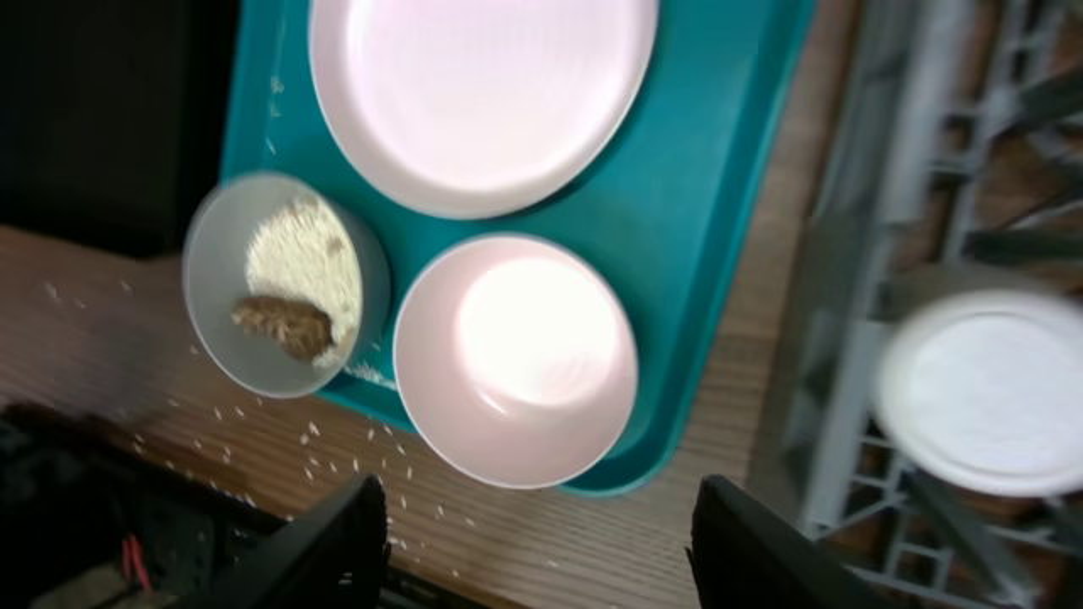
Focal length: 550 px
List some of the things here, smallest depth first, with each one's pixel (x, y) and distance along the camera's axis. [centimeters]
- white round dish: [982, 389]; 14.9 cm
- gray dish rack: [933, 83]; 15.1 cm
- teal tray: [664, 212]; 27.2 cm
- white round dish: [516, 362]; 29.5 cm
- white round dish: [459, 109]; 29.7 cm
- brown food piece: [303, 330]; 31.5 cm
- gray bowl: [217, 239]; 31.6 cm

